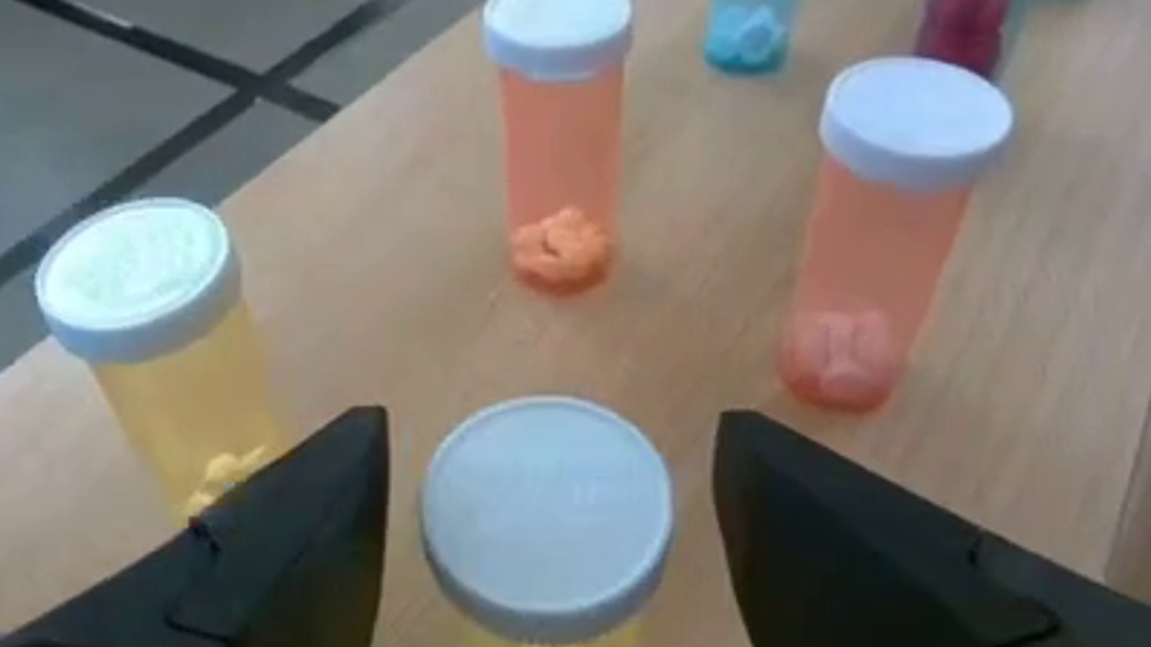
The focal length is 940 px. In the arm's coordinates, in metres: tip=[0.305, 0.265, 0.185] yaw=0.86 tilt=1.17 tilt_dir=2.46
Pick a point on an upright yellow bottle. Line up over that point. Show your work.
Upright yellow bottle: pixel (546, 590)
Where the gripper would land: (571, 456)
Gap right in the picture ≈ -0.004 m
Gap up in the picture ≈ -0.022 m
Picture right, in the arm's axes = (cos(yaw), sin(yaw)) = (cos(0.86), sin(0.86)) = (0.652, 0.758)
Picture up, in the arm's axes = (-sin(yaw), cos(yaw)) = (-0.758, 0.652)
Move = gap right * picture right + gap up * picture up = -0.004 * (0.652, 0.758) + (-0.022) * (-0.758, 0.652) = (0.014, -0.017) m
Goal = tip + move = (0.305, 0.265) + (0.014, -0.017) = (0.319, 0.248) m
Length of the move = sqrt(0.014^2 + (-0.017)^2) = 0.022 m
Already lined up (within 0.02 m)? 0.022 >= 0.02, so no
